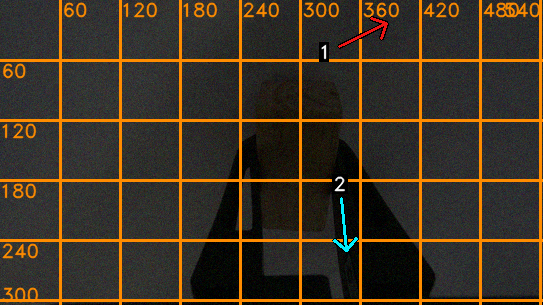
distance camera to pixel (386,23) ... 4.1 inches
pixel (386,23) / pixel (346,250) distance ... 3.3 inches
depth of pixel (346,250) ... 3.2 inches
